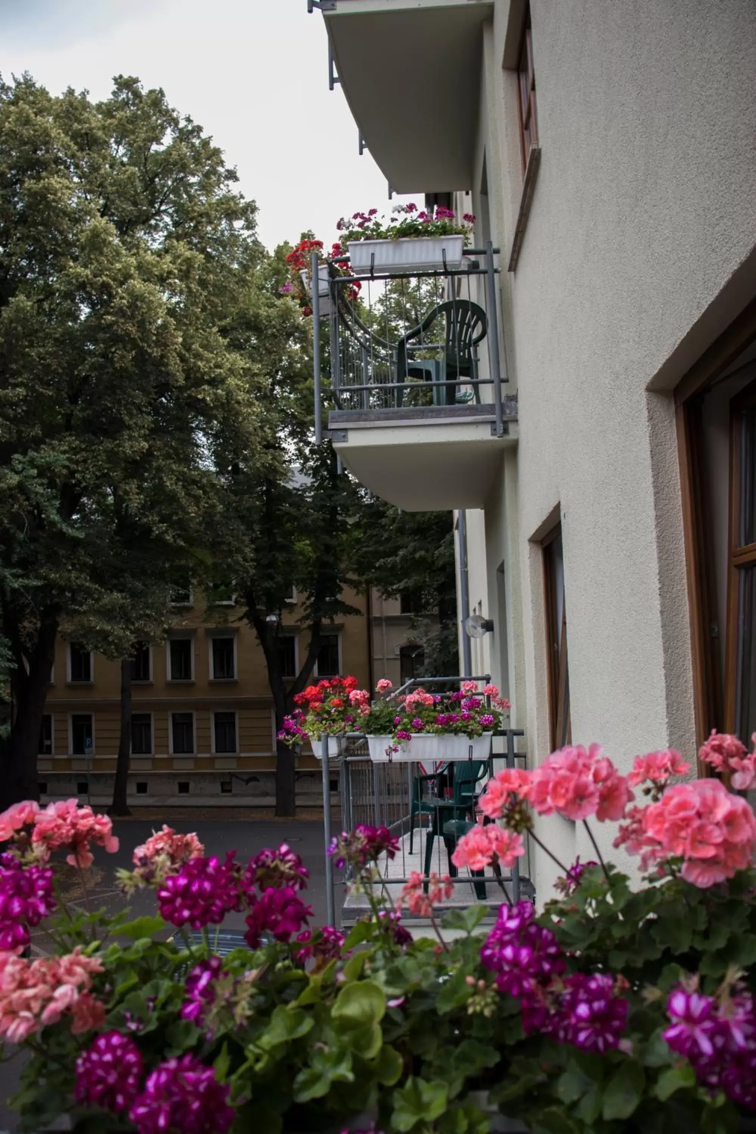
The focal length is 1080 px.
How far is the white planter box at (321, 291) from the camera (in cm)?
786.3
